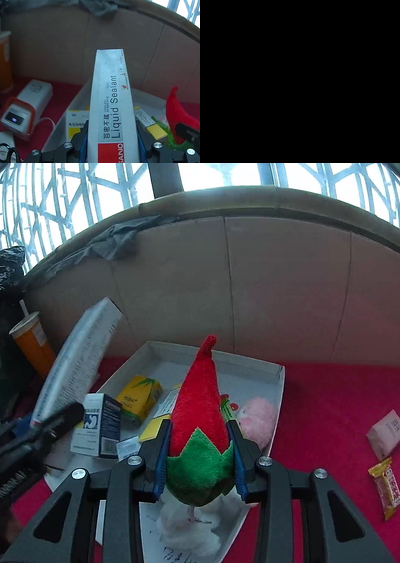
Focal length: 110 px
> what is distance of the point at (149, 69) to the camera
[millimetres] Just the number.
321
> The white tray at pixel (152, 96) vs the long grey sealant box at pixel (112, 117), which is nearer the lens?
long grey sealant box
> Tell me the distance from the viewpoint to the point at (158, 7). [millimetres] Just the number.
252
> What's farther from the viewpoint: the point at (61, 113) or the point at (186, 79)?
point at (186, 79)
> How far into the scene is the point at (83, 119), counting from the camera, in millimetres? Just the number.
166
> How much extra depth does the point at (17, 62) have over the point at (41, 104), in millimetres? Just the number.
84
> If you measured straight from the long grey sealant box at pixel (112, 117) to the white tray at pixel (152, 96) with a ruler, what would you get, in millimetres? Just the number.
249
